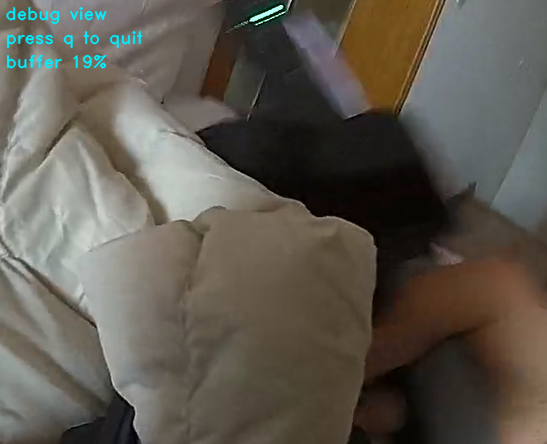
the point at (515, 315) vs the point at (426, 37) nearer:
The point at (515, 315).
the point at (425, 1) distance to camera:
153 cm.
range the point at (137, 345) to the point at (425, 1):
173 cm.
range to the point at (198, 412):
7 cm.
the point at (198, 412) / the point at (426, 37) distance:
171 cm.
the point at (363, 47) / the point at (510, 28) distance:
118 cm.
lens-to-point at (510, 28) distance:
230 cm.
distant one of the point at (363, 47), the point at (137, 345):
The point at (363, 47).
